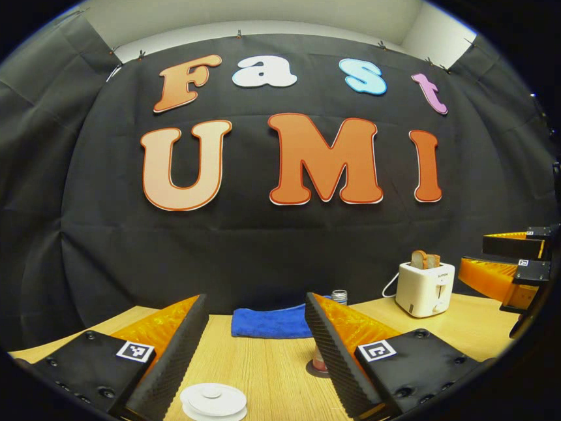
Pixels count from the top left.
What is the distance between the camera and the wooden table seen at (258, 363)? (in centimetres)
32.7 cm.
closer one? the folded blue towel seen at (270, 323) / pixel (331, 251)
The folded blue towel seen at (270, 323).
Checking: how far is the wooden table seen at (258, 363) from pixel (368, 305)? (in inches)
17.6 in.
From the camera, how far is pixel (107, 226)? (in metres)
0.534 m.
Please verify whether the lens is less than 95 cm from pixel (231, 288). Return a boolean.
True
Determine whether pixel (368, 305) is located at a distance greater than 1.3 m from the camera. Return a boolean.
False
